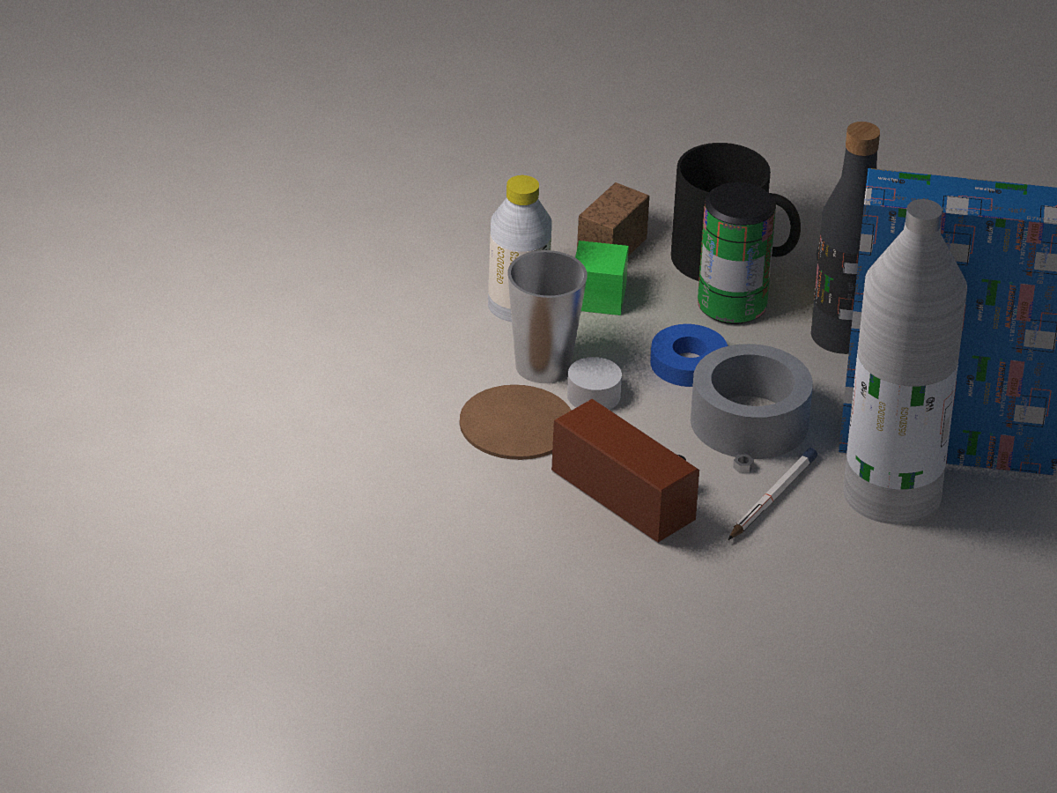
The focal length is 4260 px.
Operator: What's the range from the camera to pixel [67, 100] in feet? Reply in plain English.
Robot: The camera sees pixel [67, 100] at a depth of 13.9 feet.
Operator: In the actual world, the bottle located at [514, 237] is how far from the block located at [624, 470] in feet? Reply in plain English.
Robot: The block located at [624, 470] lies at a distance from the bottle located at [514, 237] of about 1.0 feet.
Operator: how far away is pixel [395, 134] from the pencil located at [774, 492]
Measure in feet. Reply in plain English.
Robot: Pixel [395, 134] lies at a distance from the pencil located at [774, 492] of about 2.2 feet.
Operator: How much distance separates the camera from the block located at [624, 470] in feet? Reply in plain English.
Robot: In this image, the depth of the block located at [624, 470] is roughly 12.2 feet.
